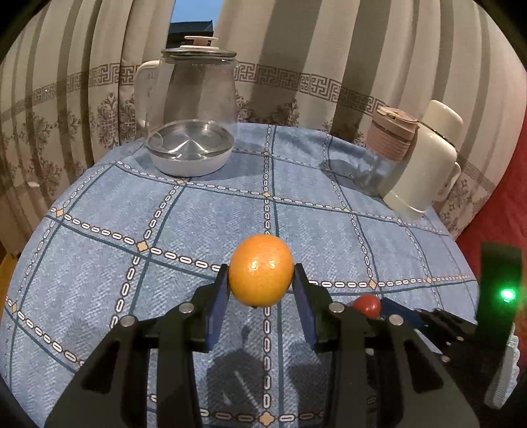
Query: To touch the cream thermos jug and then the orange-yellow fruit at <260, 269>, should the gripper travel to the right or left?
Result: left
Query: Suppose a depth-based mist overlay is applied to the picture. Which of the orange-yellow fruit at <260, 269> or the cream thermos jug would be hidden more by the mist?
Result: the cream thermos jug
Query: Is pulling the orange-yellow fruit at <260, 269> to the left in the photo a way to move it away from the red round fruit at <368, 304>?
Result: yes
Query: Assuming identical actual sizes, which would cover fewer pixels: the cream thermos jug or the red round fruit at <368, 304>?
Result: the cream thermos jug
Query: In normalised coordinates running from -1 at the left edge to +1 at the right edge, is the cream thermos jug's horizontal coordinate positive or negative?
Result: positive
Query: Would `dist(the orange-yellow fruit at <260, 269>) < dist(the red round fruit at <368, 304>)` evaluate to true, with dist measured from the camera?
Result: yes
